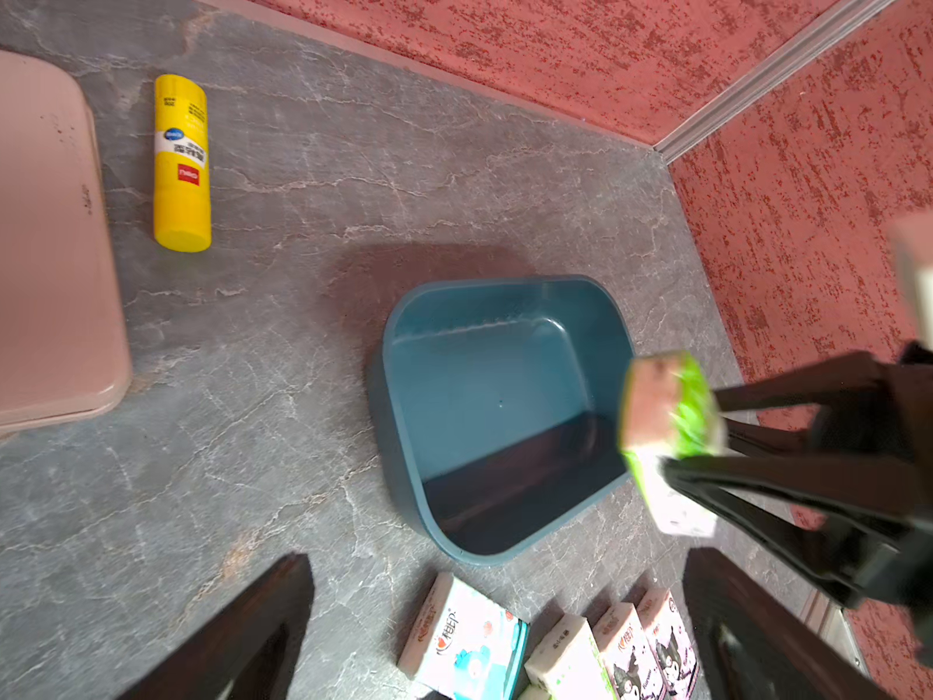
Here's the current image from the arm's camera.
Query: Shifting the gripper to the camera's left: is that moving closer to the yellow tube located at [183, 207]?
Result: yes
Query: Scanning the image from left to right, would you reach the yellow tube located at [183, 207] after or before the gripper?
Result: before
